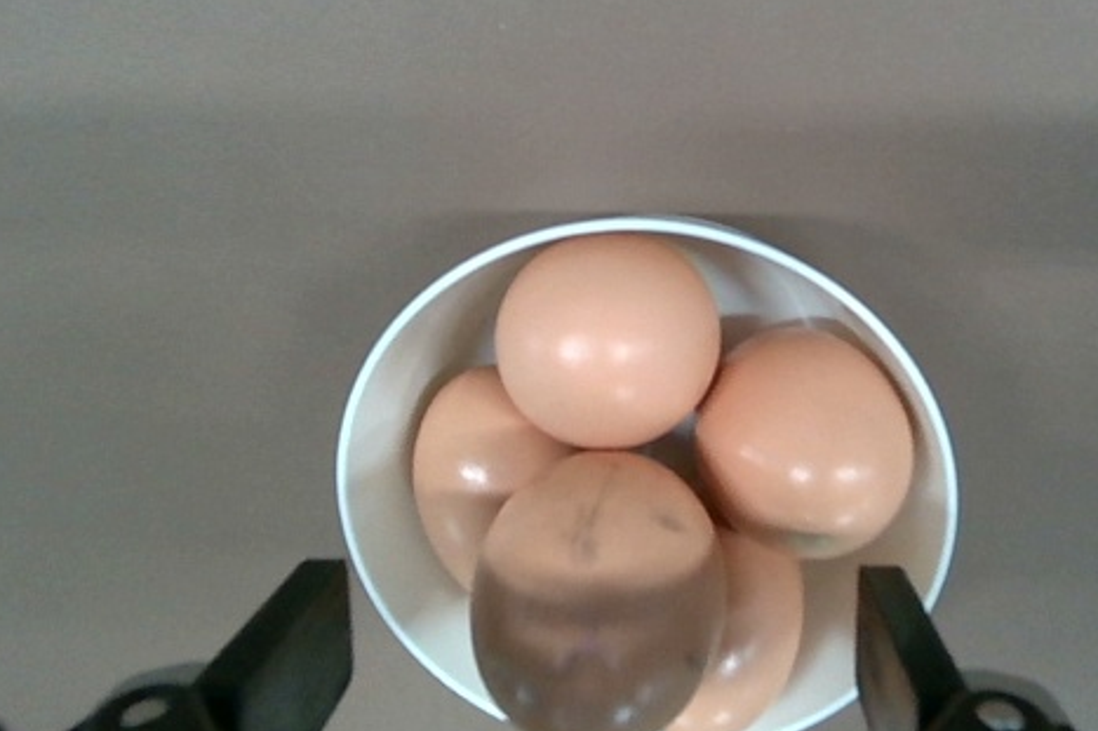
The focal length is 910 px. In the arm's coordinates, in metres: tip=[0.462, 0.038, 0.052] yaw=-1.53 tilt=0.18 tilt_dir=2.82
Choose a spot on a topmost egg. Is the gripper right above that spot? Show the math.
Topmost egg: pixel (600, 619)
Going straight down, the gripper lands at: (611, 588)
Offset right in the image: about 0.001 m
Offset up in the image: about 0.011 m, ignoring height (the point only appears below the landing spot because of the viewpoint)
Image right, in the arm's axes = (cos(yaw), sin(yaw)) = (cos(-1.53), sin(-1.53)) = (0.041, -0.999)
Image up, in the arm's axes = (-sin(yaw), cos(yaw)) = (0.999, 0.041)
Move = offset right * image right + offset up * image up = 0.001 * (0.041, -0.999) + 0.011 * (0.999, 0.041) = (0.011, -0.001) m
Target = tip + move = (0.462, 0.038) + (0.011, -0.001) = (0.473, 0.037) m
Length of the move = sqrt(0.011^2 + (-0.001)^2) = 0.011 m
Lined up (within 0.02 m)? 0.011 < 0.02, so yes
